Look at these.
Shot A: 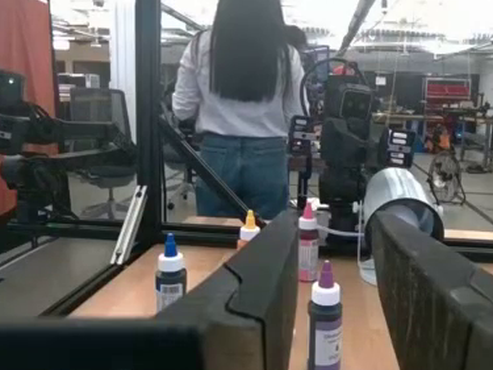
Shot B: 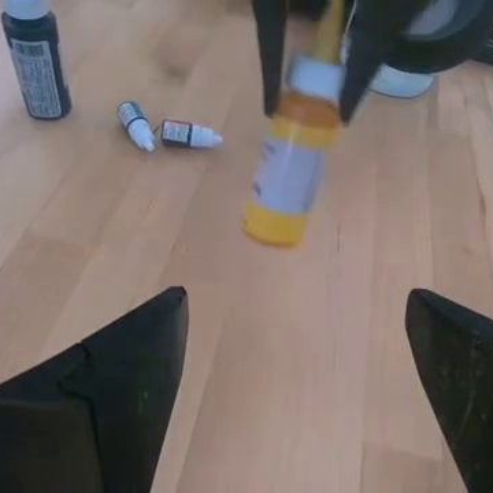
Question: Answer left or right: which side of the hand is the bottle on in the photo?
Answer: Left.

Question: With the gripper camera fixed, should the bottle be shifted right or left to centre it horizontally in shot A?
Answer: Left.

